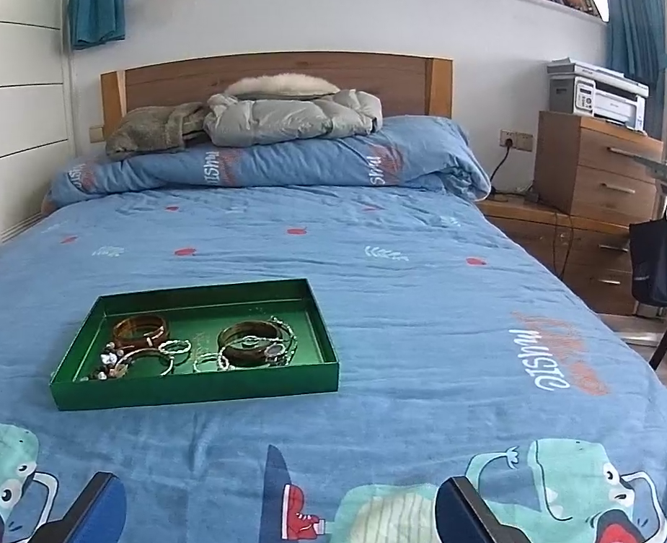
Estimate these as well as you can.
Question: I want to know how far pixel (104, 494) is from the camera. Use centimetres. No need to be exact.
Answer: 8 centimeters

Question: From the camera's viewpoint, is pixel (208, 516) closer in than pixel (485, 193)? Return a boolean.
Answer: True

Question: Who is nearer to the camera, pixel (306, 125) or pixel (259, 342)?
Answer: Pixel (259, 342)

